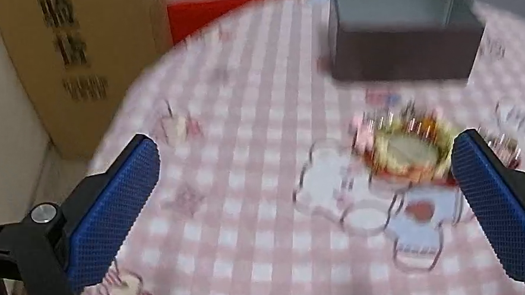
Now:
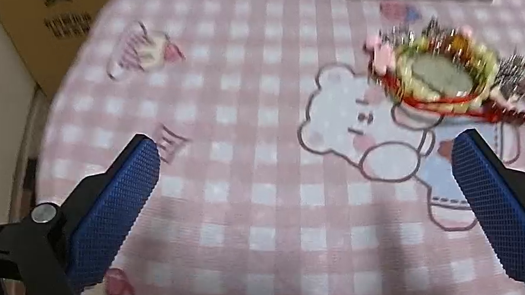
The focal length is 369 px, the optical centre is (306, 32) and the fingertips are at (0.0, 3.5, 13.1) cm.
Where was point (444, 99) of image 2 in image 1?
[412, 170]
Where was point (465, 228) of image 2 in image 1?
[425, 270]
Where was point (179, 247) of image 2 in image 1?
[196, 278]
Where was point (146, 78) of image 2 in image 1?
[172, 149]
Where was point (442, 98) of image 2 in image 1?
[411, 170]
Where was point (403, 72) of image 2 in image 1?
[380, 149]
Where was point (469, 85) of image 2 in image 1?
[434, 158]
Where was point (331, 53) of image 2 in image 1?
[323, 133]
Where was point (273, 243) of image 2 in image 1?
[270, 276]
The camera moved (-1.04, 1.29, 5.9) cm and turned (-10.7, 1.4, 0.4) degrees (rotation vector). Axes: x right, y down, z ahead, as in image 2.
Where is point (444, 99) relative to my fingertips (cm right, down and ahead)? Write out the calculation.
Same point in image 1: (412, 170)
Lens distortion: large, but it mostly cancels out here
Without the rotation = (412, 170) rotated by (10.7, -1.4, -0.4) degrees = (398, 94)
Disparity in x = 398 - 444 = -46 px
Pixels from centre = 398 - 306 = 92 px
Depth = (focal length * move right - pixels from centre * move ahead) / disparity = (369 * (-1.04) - 92 * 5.9) / (-46) = (-383.76 - 542.8) / (-46) = -926.56 / (-46) = 20.1 cm
Right of the camera ~ 8.0 cm
Down from the camera ~ 3.9 cm
From the fingertips = (right, down, depth) - fingertips = (8.0, 3.9, 20.1) - (0.0, 3.5, 13.1) = (8.0, 0.4, 7.0) cm
Would closing now pinch that exact spot? no
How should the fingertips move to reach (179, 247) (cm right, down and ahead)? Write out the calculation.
Same point in image 1: (196, 278)
Lens distortion: too large to triangulate
Depth by eye ~ 14.3 cm
Right of the camera ~ -6.0 cm
Down from the camera ~ 10.1 cm
From the fingertips = (right, down, depth) - fingertips = (-6.0, 10.1, 14.3) - (0.0, 3.5, 13.1) = (-6.0, 6.6, 1.2) cm
Would closing now pinch that exact spot? no
